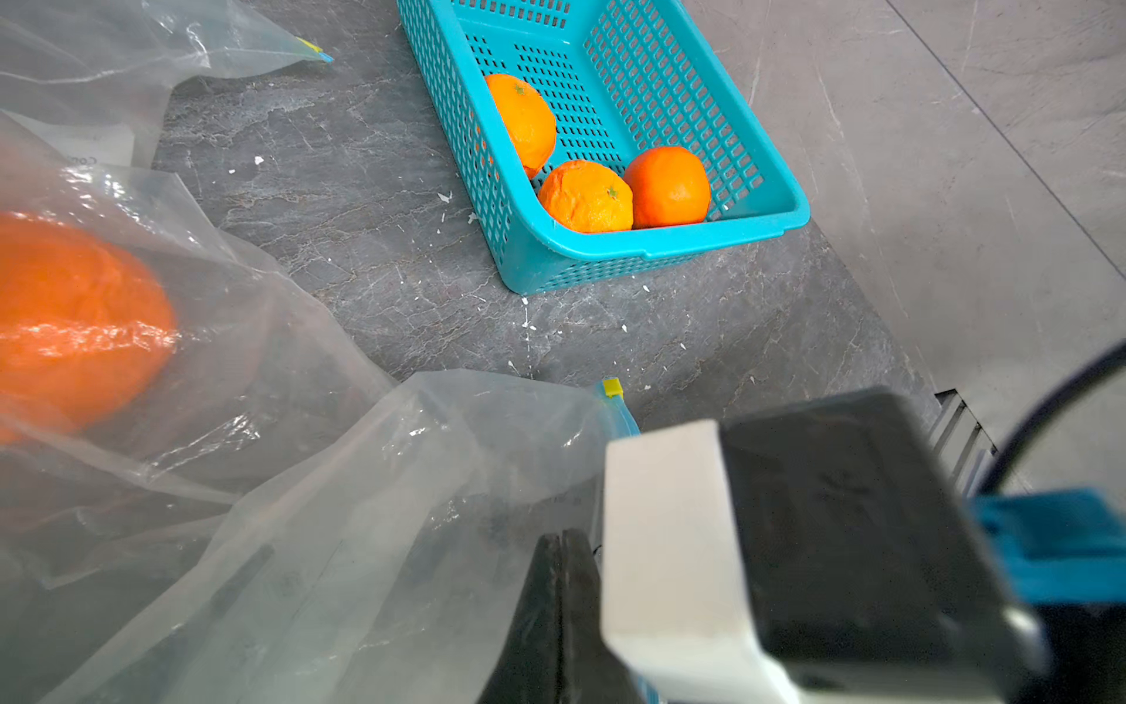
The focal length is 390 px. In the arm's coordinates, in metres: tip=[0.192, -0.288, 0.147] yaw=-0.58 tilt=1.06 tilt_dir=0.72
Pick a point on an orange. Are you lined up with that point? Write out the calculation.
Orange: pixel (666, 177)
Going straight down, the gripper lands at: (448, 572)
Error right in the image ≈ 0.116 m
Error up in the image ≈ 0.252 m
Image right, in the arm's axes = (cos(yaw), sin(yaw)) = (cos(-0.58), sin(-0.58)) = (0.836, -0.548)
Image up, in the arm's axes = (-sin(yaw), cos(yaw)) = (0.548, 0.836)
Move = error right × image right + error up × image up = 0.116 × (0.836, -0.548) + 0.252 × (0.548, 0.836) = (0.235, 0.147) m
New position = tip + move = (0.192, -0.288) + (0.235, 0.147) = (0.427, -0.141) m
Distance to move = √(0.235² + 0.147²) = 0.277 m
Lined up (within 0.02 m)? 0.277 ≥ 0.02, so no
